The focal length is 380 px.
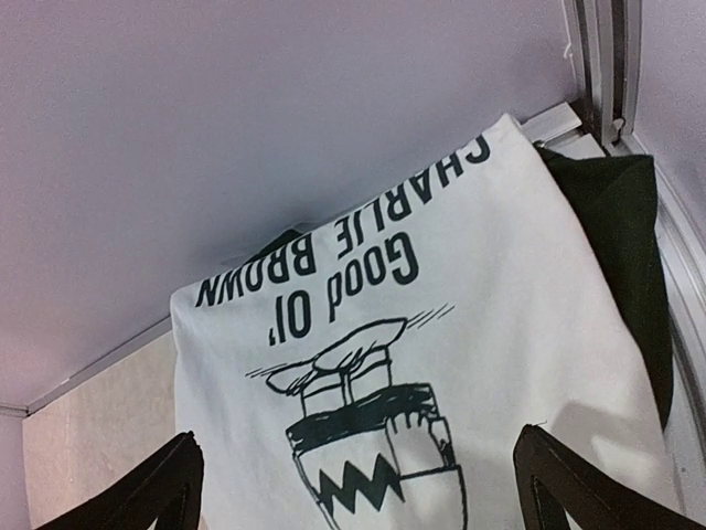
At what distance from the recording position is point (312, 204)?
0.245 metres

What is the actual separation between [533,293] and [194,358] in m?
0.198

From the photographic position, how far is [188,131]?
0.170 meters

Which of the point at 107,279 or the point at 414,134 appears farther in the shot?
the point at 107,279

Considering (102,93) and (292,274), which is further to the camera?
(292,274)

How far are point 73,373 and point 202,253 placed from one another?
39.8 cm

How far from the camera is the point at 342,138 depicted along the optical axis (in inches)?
7.89

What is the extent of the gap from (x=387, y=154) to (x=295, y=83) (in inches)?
2.99

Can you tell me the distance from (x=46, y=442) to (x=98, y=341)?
369 millimetres

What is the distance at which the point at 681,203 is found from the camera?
0.544 feet

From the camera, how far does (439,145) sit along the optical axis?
8.59 inches

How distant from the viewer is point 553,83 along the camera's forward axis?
18.7 cm

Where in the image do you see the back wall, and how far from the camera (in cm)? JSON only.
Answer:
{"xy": [221, 133], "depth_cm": 17.7}

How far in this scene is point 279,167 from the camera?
208 mm

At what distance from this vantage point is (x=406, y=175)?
0.237 m

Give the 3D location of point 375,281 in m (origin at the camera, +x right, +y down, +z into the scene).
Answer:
(0.010, 0.009, 0.186)

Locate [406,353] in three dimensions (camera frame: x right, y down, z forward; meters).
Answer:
(0.022, 0.038, 0.157)

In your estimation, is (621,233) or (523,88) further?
(523,88)
